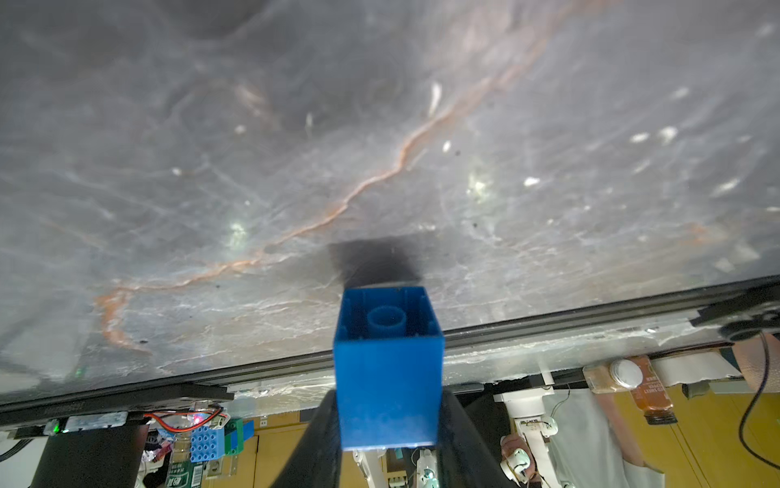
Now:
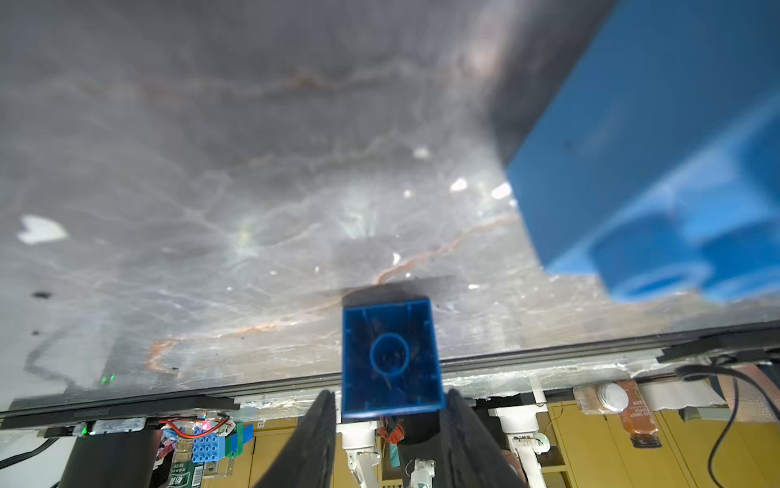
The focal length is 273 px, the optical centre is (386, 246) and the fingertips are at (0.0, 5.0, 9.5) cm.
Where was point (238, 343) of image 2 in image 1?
[214, 297]
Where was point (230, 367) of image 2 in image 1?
[212, 339]
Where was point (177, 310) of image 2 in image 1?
[109, 223]
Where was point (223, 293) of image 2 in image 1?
[171, 185]
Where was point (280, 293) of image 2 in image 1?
[257, 186]
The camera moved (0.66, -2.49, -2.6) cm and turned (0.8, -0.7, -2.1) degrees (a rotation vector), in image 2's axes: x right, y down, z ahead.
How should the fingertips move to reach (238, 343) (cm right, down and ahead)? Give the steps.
Same point in image 1: (214, 297)
Lens distortion: small, but non-square pixels can throw off triangulation
Estimated depth ~ 12.3 cm
Right of the camera ~ -6.7 cm
Down from the camera ~ 4.1 cm
Offset = (right, down, depth) - fingertips = (-6.7, 4.1, 12.3) - (0.0, 5.0, 9.5) = (-6.7, -0.9, 2.8) cm
Between the fingers? no
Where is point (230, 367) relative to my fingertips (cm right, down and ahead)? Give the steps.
Same point in image 1: (212, 339)
Lens distortion: small, but non-square pixels can throw off triangulation
Estimated depth ~ 16.2 cm
Right of the camera ~ -9.3 cm
Down from the camera ~ 6.7 cm
Offset = (right, down, depth) - fingertips = (-9.3, 6.7, 16.2) - (0.0, 5.0, 9.5) = (-9.3, 1.7, 6.7) cm
Between the fingers? no
